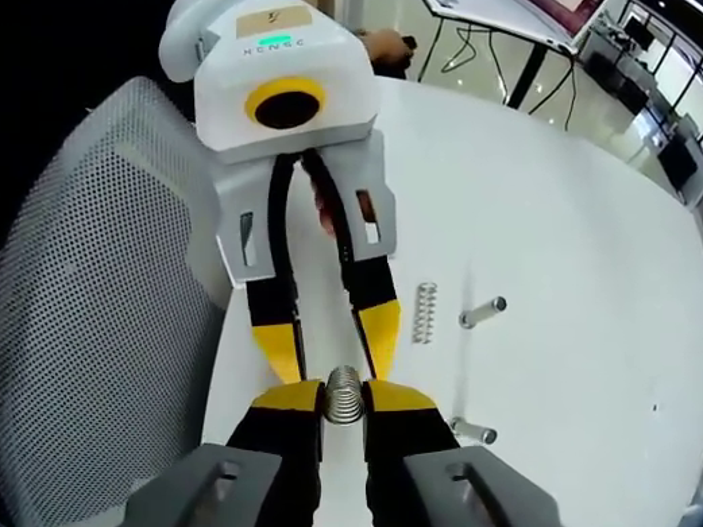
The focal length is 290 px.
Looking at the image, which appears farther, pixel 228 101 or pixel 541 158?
pixel 541 158

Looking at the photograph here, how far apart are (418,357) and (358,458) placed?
0.319ft

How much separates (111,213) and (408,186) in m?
0.277

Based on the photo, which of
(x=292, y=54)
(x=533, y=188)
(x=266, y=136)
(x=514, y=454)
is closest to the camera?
(x=292, y=54)

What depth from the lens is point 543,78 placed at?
1798 millimetres

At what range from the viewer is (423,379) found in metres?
0.216

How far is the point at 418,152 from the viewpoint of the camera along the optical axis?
0.317 metres

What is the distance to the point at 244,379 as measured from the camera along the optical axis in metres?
0.209

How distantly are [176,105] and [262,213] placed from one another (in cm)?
14.9

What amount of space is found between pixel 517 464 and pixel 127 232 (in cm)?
38.3

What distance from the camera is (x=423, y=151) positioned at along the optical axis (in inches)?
12.55

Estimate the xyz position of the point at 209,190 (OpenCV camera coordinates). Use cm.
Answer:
(-13.1, -6.8, 23.7)

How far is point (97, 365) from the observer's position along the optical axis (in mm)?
131

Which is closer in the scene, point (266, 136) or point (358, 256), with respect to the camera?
point (266, 136)

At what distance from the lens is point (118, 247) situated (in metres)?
0.154

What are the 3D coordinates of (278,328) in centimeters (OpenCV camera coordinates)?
(-3.4, 3.1, 13.1)

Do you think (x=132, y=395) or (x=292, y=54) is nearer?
(x=292, y=54)

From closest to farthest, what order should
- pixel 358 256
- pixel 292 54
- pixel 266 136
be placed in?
1. pixel 292 54
2. pixel 266 136
3. pixel 358 256

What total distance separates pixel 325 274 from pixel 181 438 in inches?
8.51

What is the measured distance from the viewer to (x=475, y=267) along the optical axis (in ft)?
0.854

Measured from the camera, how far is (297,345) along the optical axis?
0.132 m

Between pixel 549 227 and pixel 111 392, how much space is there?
471 mm

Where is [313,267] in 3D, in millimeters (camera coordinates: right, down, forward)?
(-33, 4, 252)
